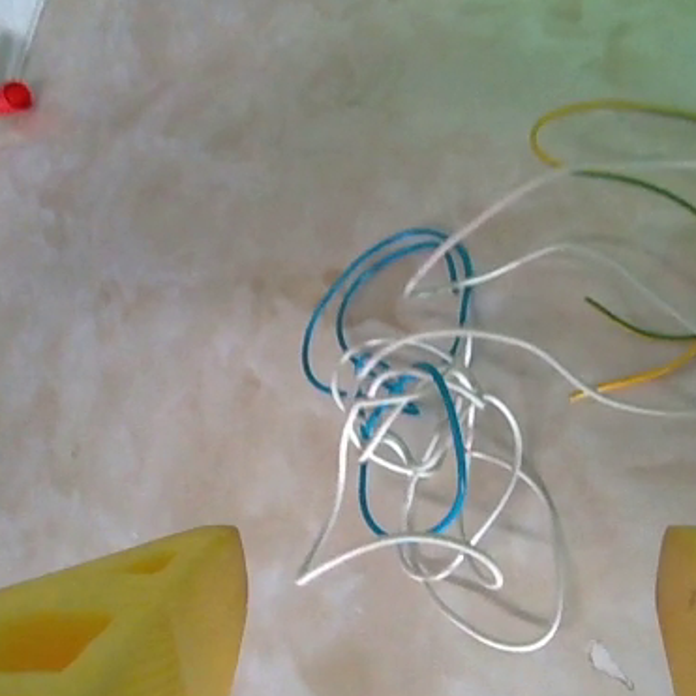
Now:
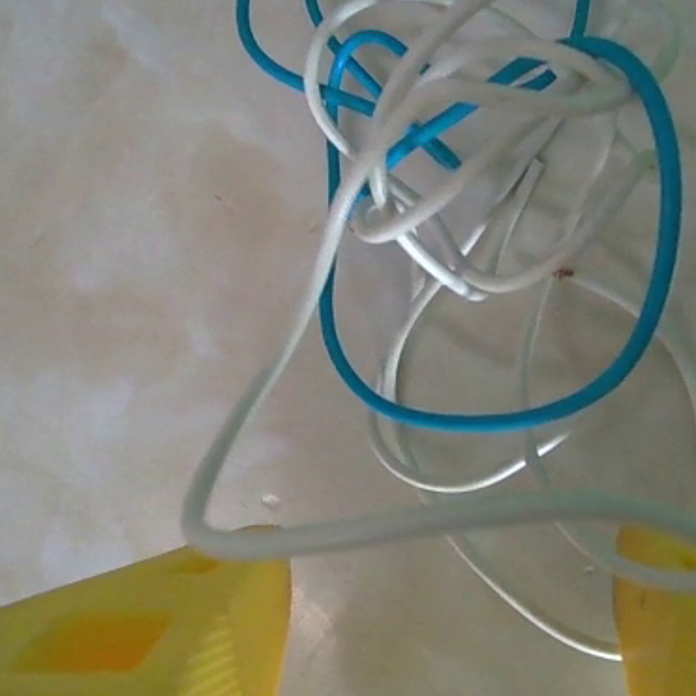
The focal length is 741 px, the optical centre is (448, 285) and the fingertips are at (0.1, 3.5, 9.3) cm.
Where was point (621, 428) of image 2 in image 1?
[517, 528]
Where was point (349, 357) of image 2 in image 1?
[377, 520]
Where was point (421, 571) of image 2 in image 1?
[435, 634]
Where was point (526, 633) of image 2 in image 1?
[491, 655]
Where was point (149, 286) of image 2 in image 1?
[285, 508]
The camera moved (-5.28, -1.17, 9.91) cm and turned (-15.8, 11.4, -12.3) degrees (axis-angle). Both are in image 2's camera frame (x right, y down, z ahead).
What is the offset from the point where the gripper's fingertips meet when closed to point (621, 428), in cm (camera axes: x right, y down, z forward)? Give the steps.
In image 1: (517, 528)
Lens distortion: small
With the camera's turn undone = (517, 528) rotated by (15.8, -11.4, 12.3) degrees = (340, 310)
Disparity in x = 340 - 621 = -281 px
Pixels from centre = 340 - 448 = -108 px
Depth = (focal length * move right - pixels from centre * move ahead) / disparity = (741 * (-5.28) - (-108) * 9.91) / (-281) = (-3912.48 - (-1070.28)) / (-281) = -2842.2 / (-281) = 10.1 cm
Right of the camera = (x - centre x) * depth / focal length = (621 - 448) * 10.1 / 741 = 2.4 cm
Down from the camera = (y - centre y) * depth / focal length = (428 - 285) * 10.1 / 741 = 1.9 cm
Offset = (right, down, depth) - fingertips = (2.4, 1.9, 10.1) - (0.1, 3.5, 9.3) = (2.3, -1.6, 0.8) cm
Between the fingers? maybe
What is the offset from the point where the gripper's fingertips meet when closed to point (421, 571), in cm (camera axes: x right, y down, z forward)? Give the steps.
In image 1: (435, 634)
Lens distortion: small
With the camera's turn undone = (435, 634) rotated by (15.8, -11.4, 12.3) degrees = (243, 390)
Disparity in y = 390 - 571 = -181 px
Pixels from centre = 390 - 285 = 105 px
Depth = (focal length * move down - pixels from centre * move ahead) / disparity = (741 * (-1.17) - 105 * 9.91) / (-181) = (-866.97 - 1040.55) / (-181) = -1907.52 / (-181) = 10.5 cm
Right of the camera = (x - centre x) * depth / focal length = (421 - 448) * 10.5 / 741 = -0.4 cm
Down from the camera = (y - centre y) * depth / focal length = (571 - 285) * 10.5 / 741 = 4.1 cm
Offset = (right, down, depth) - fingertips = (-0.4, 4.1, 10.5) - (0.1, 3.5, 9.3) = (-0.5, 0.6, 1.2) cm
Between the fingers? maybe
